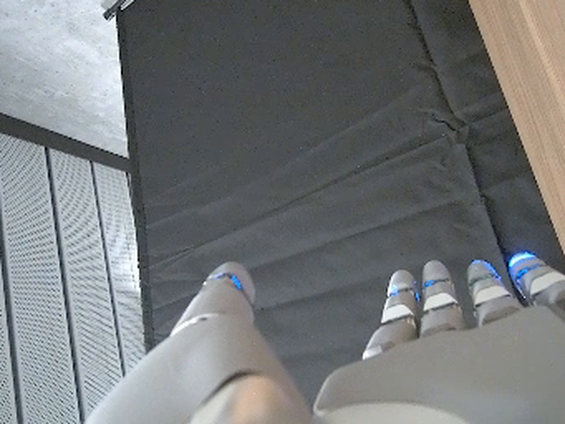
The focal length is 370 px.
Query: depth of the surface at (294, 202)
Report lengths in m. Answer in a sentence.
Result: The depth is 0.765 meters.
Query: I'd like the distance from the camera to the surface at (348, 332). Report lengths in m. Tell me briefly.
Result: 0.656 meters or so.
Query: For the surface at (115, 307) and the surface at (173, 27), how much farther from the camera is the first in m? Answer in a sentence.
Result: I'd say 0.619 meters.
